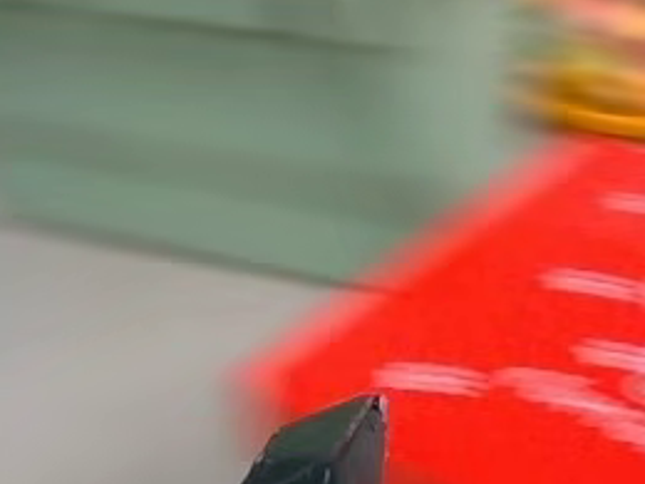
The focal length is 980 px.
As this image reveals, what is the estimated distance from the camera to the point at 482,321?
0.22 metres

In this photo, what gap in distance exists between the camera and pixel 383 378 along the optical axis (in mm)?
206

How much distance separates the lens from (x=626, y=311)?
21.5 cm

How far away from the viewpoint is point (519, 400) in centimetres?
19.4

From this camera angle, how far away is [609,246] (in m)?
0.24

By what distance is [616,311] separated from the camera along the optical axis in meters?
0.22
